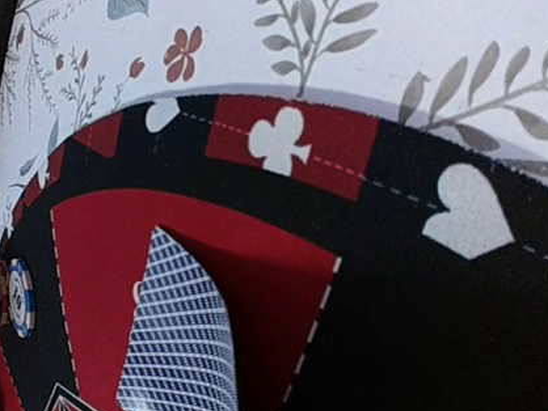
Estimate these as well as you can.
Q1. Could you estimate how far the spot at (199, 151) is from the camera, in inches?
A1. ~4.2 in.

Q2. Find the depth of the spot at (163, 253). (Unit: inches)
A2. ~4.4 in.

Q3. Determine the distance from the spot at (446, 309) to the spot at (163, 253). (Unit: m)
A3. ~0.073 m.

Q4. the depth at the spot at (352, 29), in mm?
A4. ~81 mm.

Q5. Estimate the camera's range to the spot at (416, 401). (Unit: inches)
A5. ~2.7 in.

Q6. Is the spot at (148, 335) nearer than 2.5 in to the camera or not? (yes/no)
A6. No.

